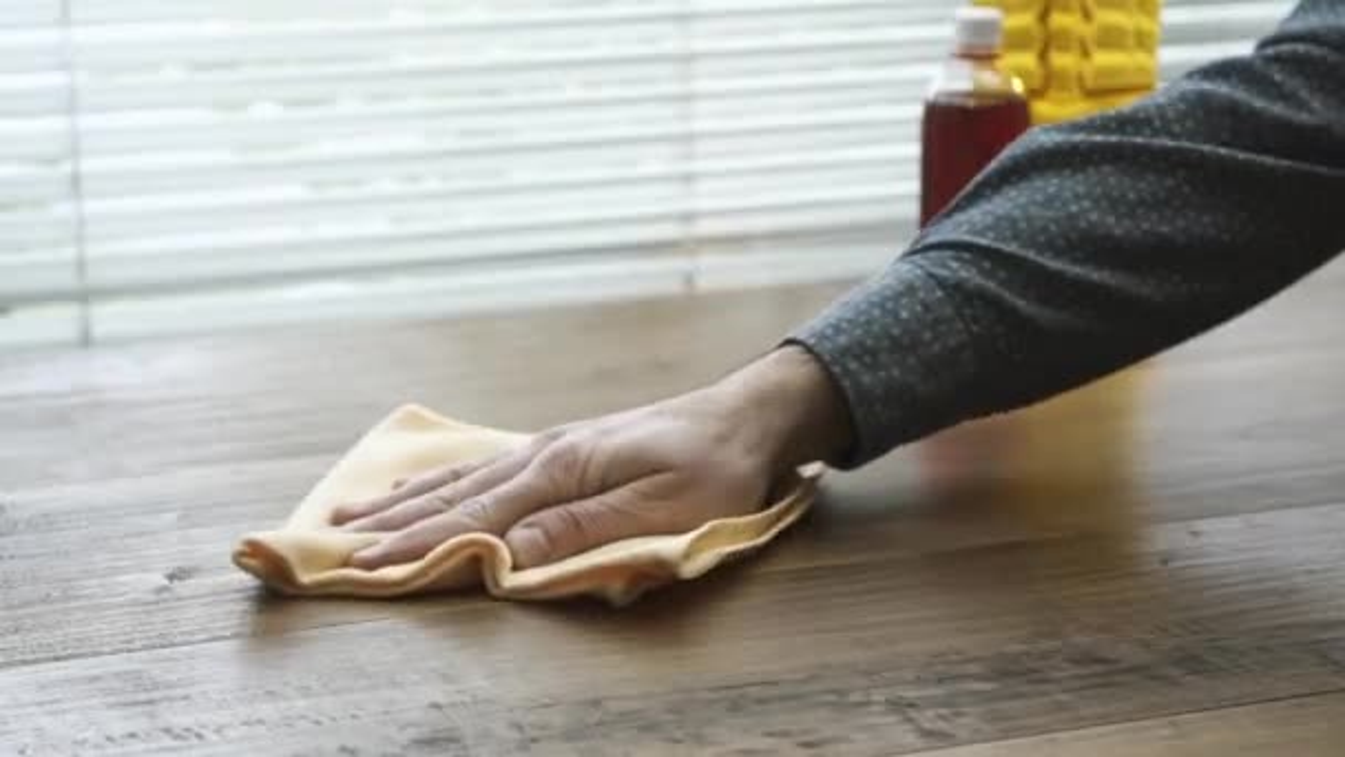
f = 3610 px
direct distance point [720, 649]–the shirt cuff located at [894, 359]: 0.2 m.
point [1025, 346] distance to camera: 1.6 m.
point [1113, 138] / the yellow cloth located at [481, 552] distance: 0.4 m.
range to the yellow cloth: 1.6 m.
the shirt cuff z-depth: 1.6 m.
